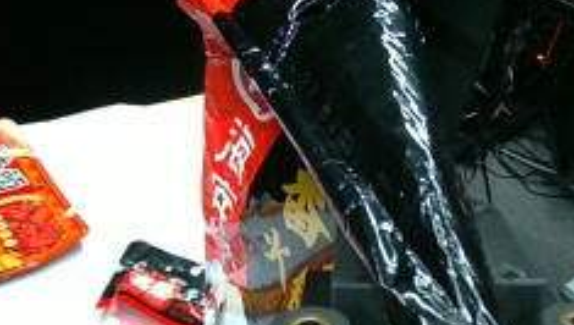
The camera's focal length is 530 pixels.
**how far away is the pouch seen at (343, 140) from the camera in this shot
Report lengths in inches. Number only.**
3.6

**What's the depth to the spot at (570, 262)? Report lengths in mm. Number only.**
1465

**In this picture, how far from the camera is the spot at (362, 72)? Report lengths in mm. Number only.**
96

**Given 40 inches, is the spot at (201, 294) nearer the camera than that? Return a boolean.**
true

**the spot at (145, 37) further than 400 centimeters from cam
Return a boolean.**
false

